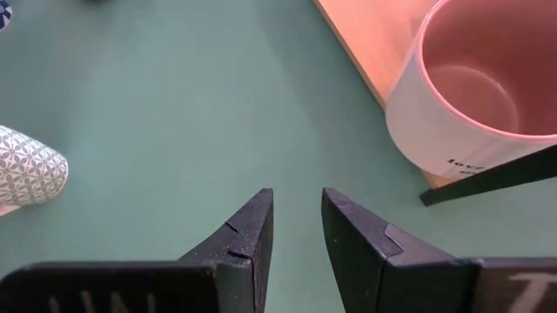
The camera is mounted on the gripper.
Is there more horizontal room between the wooden tray at <374, 24> and the left edge of the photo than between it and the right edge? Answer in JSON. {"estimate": "yes"}
Someone sees this photo reflected in a mirror. Which half, right or left, should they look at to find the pink-lined mug at <473, 100>? Answer in JSON. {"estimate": "left"}
